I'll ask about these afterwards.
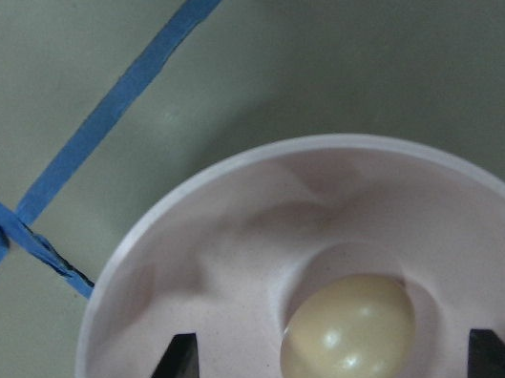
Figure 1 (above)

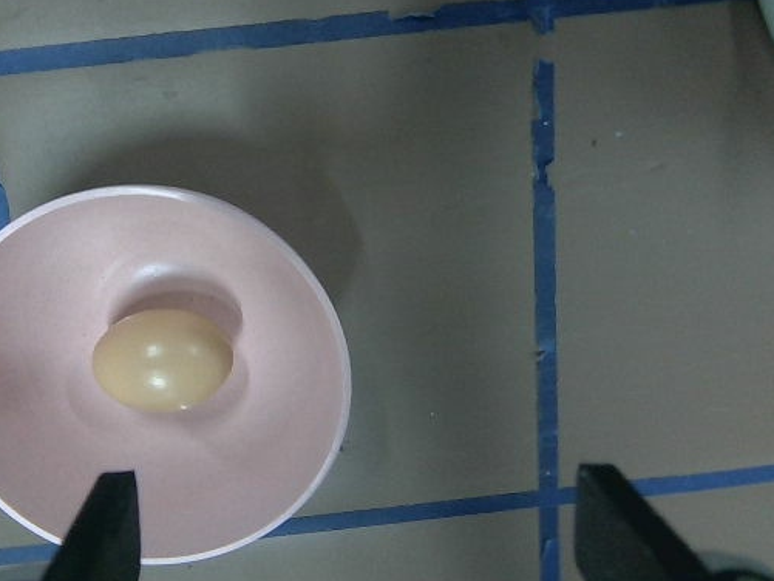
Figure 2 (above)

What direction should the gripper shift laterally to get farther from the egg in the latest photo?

right

